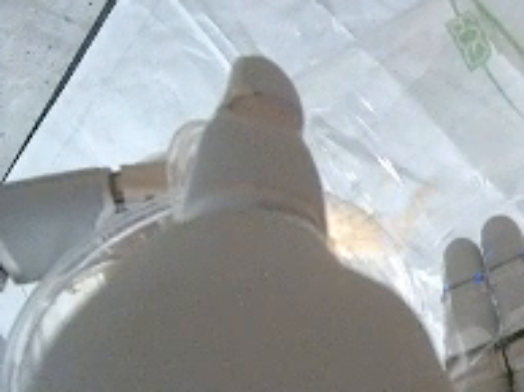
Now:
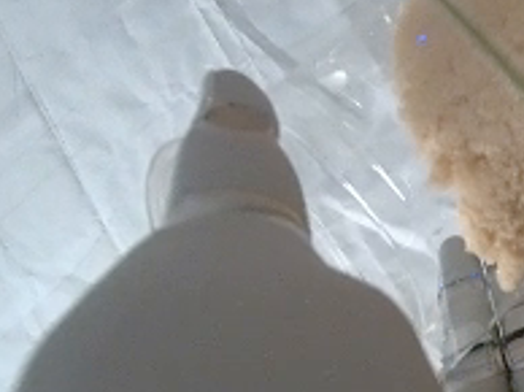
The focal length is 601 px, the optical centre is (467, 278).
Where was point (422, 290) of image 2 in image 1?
hidden
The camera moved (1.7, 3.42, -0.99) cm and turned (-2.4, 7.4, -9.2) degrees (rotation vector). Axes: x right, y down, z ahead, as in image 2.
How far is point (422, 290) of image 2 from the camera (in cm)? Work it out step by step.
In image 1: hidden, so can't triangulate
Estimated depth ≈ 66.0 cm
